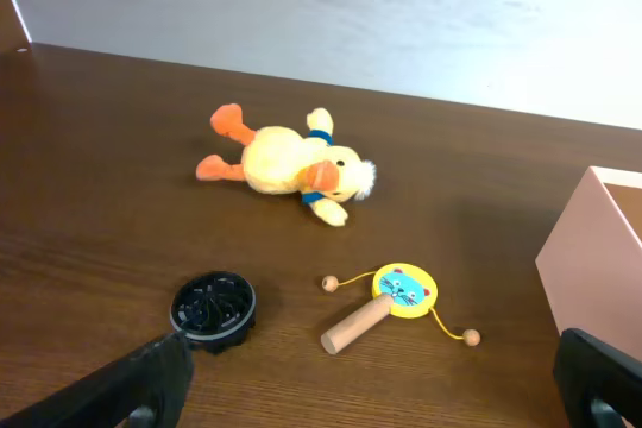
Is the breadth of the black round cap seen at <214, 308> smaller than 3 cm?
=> no
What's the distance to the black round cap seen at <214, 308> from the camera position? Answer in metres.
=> 0.242 m
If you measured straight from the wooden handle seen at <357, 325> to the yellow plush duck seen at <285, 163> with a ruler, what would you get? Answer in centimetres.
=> 15.7 cm
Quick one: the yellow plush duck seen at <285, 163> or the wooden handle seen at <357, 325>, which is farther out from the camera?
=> the yellow plush duck
